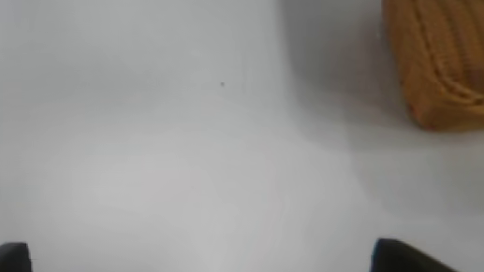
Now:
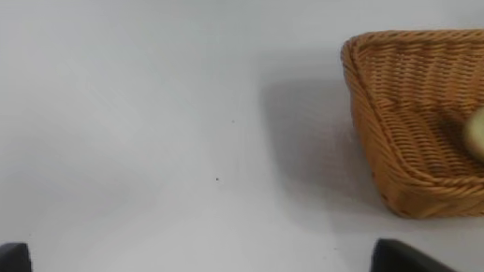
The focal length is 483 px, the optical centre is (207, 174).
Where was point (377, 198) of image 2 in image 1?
[402, 107]
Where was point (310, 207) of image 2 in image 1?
[325, 118]
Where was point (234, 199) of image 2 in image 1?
[241, 107]
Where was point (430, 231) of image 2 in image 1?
[457, 146]
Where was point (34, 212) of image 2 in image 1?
[17, 120]
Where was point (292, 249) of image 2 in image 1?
[303, 166]
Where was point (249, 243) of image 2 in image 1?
[256, 159]
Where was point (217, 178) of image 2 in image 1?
[222, 82]
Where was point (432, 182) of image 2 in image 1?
[474, 100]
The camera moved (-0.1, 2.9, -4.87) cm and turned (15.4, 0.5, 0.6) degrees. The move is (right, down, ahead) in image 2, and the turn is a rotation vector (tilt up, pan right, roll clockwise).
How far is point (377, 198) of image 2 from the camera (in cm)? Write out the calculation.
Same point in image 1: (402, 107)
Lens distortion: small
Without the rotation = (402, 107) rotated by (-15.4, -0.5, -0.6) degrees = (397, 236)
Parallax in y = 236 - 198 = 38 px
Pixels from centre = 236 - 174 = 62 px
Depth = (focal length * move down - pixels from centre * move ahead) / parallax = (483 * 2.9 - 62 * (-4.87)) / 38 = (1400.7 - (-301.94)) / 38 = 1702.64 / 38 = 44.8 cm
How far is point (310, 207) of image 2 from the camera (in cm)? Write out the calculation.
Same point in image 1: (325, 118)
Lens distortion: small
Without the rotation = (325, 118) rotated by (-15.4, -0.5, -0.6) degrees = (321, 247)
Parallax in y = 247 - 207 = 40 px
Pixels from centre = 247 - 174 = 73 px
Depth = (focal length * move down - pixels from centre * move ahead) / parallax = (483 * 2.9 - 73 * (-4.87)) / 40 = (1400.7 - (-355.51)) / 40 = 1756.21 / 40 = 43.9 cm
